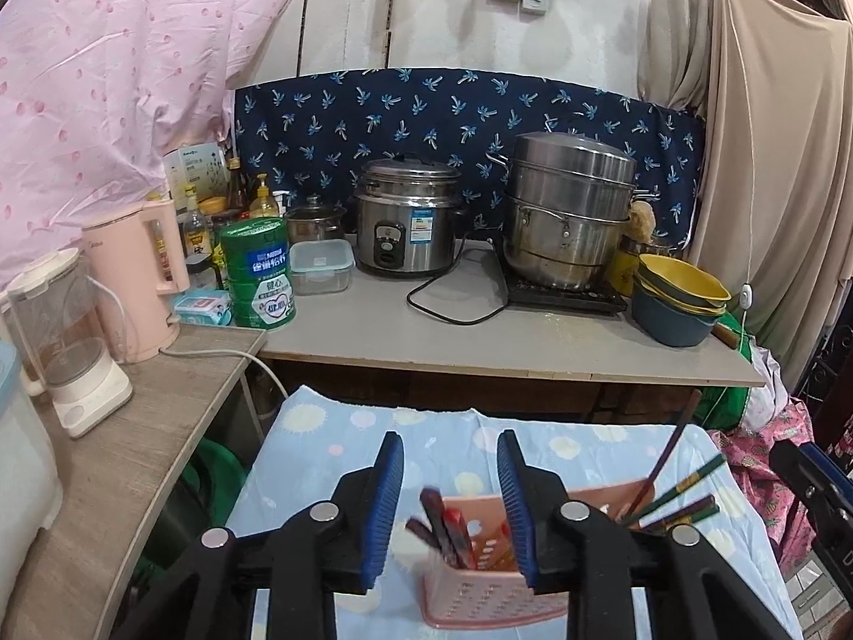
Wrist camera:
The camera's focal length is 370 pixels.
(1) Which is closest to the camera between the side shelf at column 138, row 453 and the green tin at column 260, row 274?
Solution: the side shelf
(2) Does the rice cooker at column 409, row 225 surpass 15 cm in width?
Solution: yes
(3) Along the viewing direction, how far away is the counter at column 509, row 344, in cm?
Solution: 66.2 cm
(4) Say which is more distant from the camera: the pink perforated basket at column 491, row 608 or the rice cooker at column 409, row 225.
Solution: the rice cooker
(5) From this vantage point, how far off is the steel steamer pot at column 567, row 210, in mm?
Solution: 674 mm
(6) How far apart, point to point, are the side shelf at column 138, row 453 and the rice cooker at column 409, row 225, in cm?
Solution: 65.9 cm
